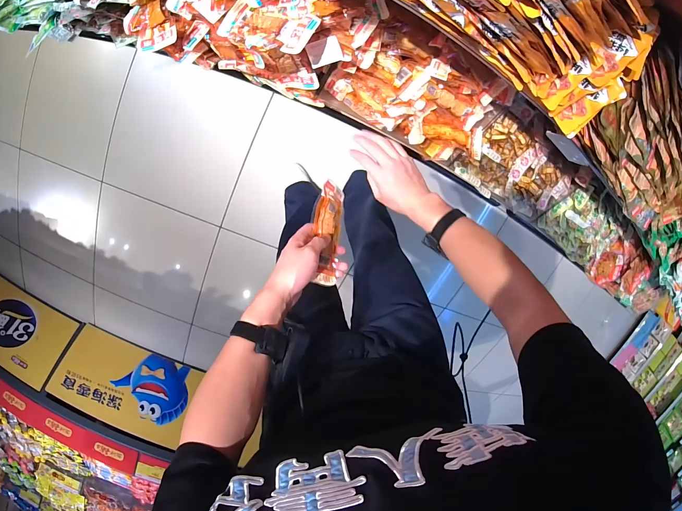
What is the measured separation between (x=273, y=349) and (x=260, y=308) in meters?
0.054

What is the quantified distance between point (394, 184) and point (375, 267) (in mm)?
256

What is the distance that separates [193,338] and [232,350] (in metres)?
1.398

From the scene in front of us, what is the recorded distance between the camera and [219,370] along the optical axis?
34.0 centimetres

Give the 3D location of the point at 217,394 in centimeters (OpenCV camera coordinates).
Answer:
(-13.9, 16.0, 32.3)

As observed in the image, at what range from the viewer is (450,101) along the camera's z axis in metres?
0.499

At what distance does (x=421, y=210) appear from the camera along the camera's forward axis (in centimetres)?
48.5

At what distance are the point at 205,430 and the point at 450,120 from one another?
0.637 meters

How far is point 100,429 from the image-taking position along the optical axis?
3.347 ft

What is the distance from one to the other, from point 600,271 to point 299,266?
96.1 centimetres

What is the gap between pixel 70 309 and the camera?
1.381 metres

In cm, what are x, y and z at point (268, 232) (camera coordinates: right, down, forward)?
(-28.7, -8.9, 124.4)

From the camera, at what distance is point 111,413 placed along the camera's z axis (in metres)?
1.096

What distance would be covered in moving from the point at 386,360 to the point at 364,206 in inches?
22.16

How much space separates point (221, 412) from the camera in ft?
1.022

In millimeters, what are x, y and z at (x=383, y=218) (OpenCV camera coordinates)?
(129, -114, 977)

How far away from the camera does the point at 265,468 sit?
24.3 cm

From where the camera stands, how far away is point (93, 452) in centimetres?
91.7
